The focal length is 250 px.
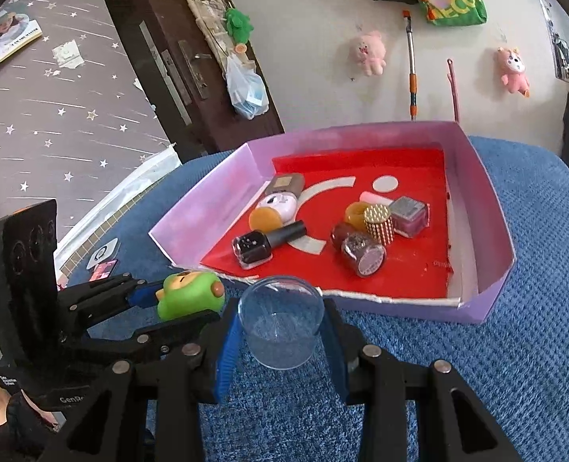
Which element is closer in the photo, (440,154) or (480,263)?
(480,263)

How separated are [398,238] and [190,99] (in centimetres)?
81.9

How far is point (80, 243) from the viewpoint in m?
0.562

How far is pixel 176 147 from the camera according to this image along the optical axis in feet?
2.783

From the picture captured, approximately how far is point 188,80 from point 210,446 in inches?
36.51

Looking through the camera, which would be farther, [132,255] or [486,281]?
[132,255]

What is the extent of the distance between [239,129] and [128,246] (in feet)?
2.491

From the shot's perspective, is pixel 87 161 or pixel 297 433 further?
pixel 87 161

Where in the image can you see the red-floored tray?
(493,213)

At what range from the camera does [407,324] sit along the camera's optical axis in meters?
0.149

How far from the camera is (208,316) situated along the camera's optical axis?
13.3 centimetres

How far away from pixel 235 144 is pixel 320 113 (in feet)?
2.167

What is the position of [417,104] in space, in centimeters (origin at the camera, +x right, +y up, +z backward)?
(68.5, 66.1, -99.8)

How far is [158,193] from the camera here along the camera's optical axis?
0.590 metres

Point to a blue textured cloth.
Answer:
(518,345)

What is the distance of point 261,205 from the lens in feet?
0.958

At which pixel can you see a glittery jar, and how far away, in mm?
[363,258], 181 mm

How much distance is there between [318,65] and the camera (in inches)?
43.99

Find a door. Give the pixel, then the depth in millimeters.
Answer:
[184,47], 635 millimeters

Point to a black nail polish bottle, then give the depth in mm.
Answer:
(263,243), 238 mm

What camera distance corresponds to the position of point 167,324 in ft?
0.390

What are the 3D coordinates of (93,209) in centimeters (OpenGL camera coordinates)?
(-59.9, 7.5, -59.4)

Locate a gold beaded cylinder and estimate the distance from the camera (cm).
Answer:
[378,226], 19.6 cm
